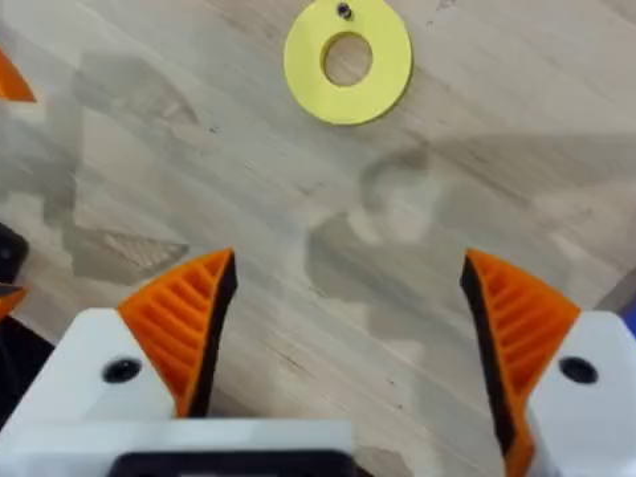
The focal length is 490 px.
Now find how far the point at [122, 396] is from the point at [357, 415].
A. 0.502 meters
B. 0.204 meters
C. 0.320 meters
C.
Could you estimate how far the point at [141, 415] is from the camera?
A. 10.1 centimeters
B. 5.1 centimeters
A.
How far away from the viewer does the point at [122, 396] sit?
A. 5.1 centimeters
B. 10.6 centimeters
B.
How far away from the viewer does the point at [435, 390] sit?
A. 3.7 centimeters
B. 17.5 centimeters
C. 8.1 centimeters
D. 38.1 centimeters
D.
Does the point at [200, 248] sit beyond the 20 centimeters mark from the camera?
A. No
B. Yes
B.
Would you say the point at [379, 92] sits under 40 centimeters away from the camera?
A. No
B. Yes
B.
